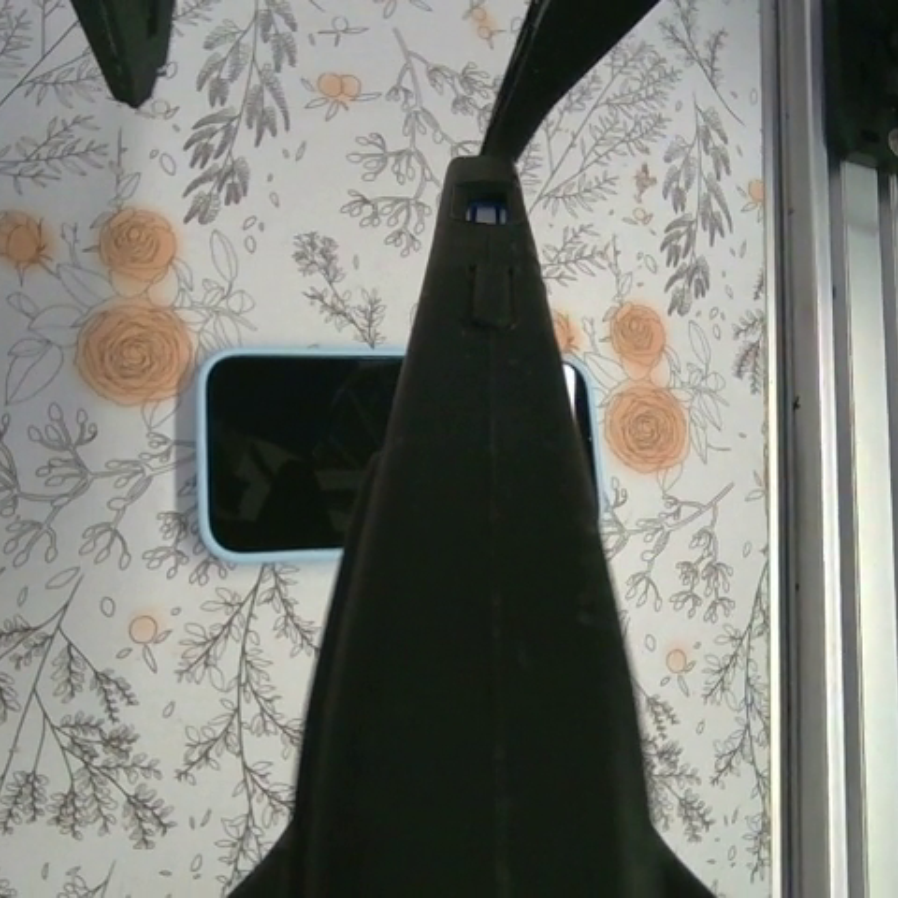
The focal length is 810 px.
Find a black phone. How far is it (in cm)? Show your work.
Position in the image: (292, 406)
Edge pixels: (300, 350), (300, 558)
Size in pixels = 558 − 350 = 208 px
True size ≈ 7.4 cm
Depth = focal length × true size / size in pixels = 810 × 7.4 / 208 = 28.8 cm
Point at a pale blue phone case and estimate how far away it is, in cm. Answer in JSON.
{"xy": [298, 552], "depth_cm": 27.8}
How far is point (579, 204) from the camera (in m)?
0.35
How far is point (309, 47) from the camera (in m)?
0.33
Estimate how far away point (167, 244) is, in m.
0.30
